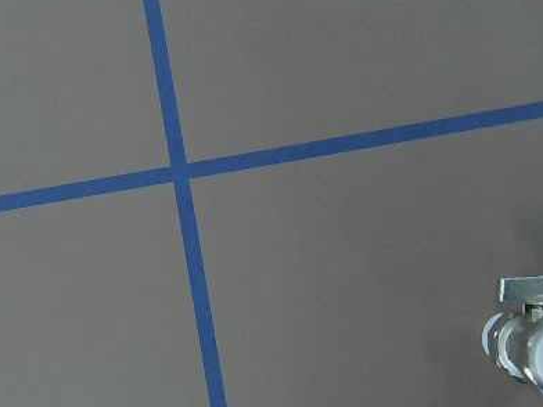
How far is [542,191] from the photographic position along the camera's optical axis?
405mm

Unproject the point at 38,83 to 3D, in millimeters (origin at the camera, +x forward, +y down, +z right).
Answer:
(397, -75, -146)

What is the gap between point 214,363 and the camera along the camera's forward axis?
0.391 metres

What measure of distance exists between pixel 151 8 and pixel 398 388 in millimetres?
280

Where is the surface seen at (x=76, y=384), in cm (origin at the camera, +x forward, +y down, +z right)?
(38.7, 11.1, -11.9)

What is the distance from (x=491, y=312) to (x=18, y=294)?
0.952ft

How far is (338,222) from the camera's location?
39.9 centimetres

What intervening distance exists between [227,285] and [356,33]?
6.94 inches

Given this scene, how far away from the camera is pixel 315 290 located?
396 millimetres

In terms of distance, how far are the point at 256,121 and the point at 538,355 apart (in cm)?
20.4

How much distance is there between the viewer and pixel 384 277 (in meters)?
0.398

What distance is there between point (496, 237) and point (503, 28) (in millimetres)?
131

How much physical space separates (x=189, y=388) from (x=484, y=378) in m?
0.180

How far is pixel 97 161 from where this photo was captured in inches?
15.58

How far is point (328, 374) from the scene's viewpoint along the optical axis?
15.49 inches

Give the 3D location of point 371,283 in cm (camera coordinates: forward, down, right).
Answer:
(39.8, 4.9, 6.1)

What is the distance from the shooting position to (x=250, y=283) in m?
0.395

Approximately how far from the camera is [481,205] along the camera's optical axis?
1.322 ft
